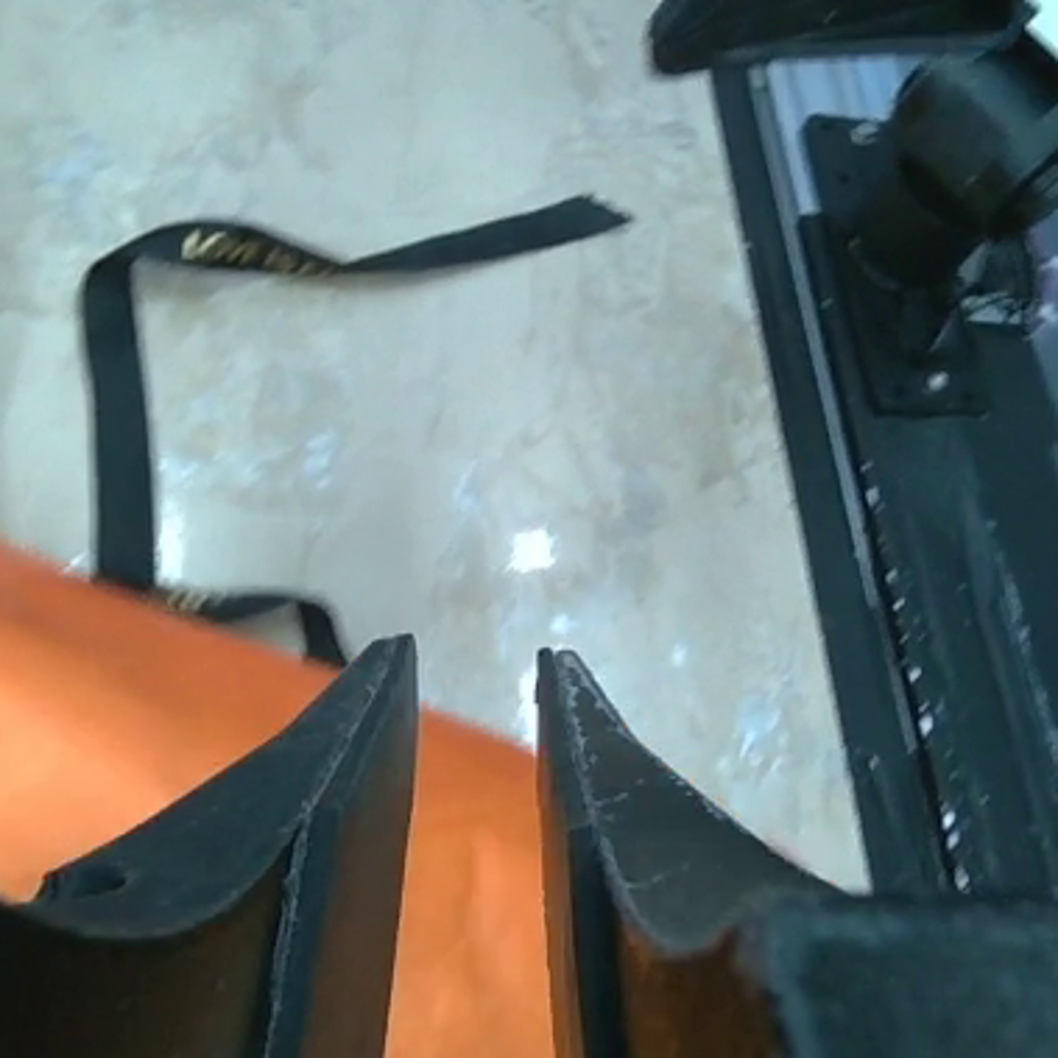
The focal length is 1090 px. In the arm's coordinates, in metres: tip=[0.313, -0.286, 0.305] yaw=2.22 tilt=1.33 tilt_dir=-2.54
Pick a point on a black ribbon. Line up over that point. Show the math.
Black ribbon: at (221, 247)
Spot straight below the gripper: (357, 910)
Offset right in the picture ≈ -0.080 m
Offset up in the picture ≈ 0.273 m
Picture right, in the arm's axes = (cos(yaw), sin(yaw)) = (cos(2.22), sin(2.22)) = (-0.605, 0.797)
Picture up, in the arm's axes = (-sin(yaw), cos(yaw)) = (-0.797, -0.605)
Move = offset right × picture right + offset up × picture up = -0.080 × (-0.605, 0.797) + 0.273 × (-0.797, -0.605) = (-0.169, -0.229) m
Target = tip + move = (0.313, -0.286) + (-0.169, -0.229) = (0.144, -0.515) m
Length of the move = √((-0.169)² + (-0.229)²) = 0.285 m
Lined up before moving (within 0.02 m)? 0.285 ≥ 0.02, so no
